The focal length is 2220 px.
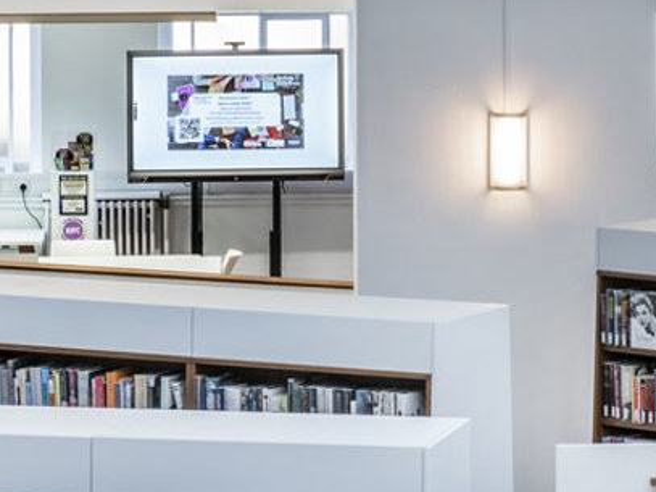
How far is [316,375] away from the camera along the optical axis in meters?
7.78

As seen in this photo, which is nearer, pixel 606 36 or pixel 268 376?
pixel 268 376

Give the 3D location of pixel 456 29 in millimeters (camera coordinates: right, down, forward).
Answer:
(584, -976, 10093)

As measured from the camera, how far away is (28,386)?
8063 millimetres

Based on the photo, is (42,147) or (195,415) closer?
(195,415)

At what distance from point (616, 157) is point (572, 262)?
0.52 m

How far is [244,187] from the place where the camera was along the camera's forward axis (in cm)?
1856

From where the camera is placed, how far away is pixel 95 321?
7.90 m

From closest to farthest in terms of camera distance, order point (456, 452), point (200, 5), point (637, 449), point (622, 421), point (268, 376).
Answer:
point (637, 449) → point (456, 452) → point (268, 376) → point (622, 421) → point (200, 5)

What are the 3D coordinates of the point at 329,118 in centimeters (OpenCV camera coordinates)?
(2, -101, 1778)

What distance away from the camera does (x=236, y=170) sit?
17843 mm

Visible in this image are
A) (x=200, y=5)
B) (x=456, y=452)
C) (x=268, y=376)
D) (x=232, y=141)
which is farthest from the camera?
(x=232, y=141)

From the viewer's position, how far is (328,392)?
7.69 m

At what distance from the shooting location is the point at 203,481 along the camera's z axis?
5825 millimetres

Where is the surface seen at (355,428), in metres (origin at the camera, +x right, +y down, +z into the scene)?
(0.07, 0.49, 5.99)

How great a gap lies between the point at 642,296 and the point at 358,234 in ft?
5.06

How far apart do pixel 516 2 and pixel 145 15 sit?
191 inches

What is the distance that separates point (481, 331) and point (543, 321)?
7.95 ft

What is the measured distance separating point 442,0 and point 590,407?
1.95 meters

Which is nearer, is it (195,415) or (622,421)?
(195,415)

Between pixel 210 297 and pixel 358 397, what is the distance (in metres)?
0.76

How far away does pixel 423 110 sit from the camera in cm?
1015

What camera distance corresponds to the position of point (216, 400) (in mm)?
7830
